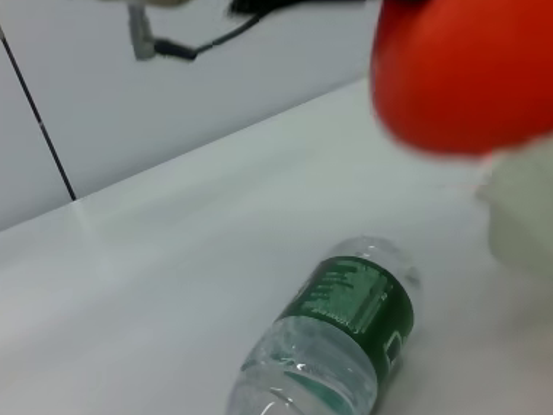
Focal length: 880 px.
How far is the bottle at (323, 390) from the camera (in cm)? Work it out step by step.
Physical span ≈ 6.0 cm
Edge pixels: (248, 355), (369, 412)
Apparent span = √((369 - 248)² + (412 - 355)²) = 134 px
Depth = focal length × physical span / apparent span = 880 × 6.0 / 134 = 39.4 cm
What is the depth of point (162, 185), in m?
0.828
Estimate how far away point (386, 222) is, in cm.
61.5
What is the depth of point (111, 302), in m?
0.632
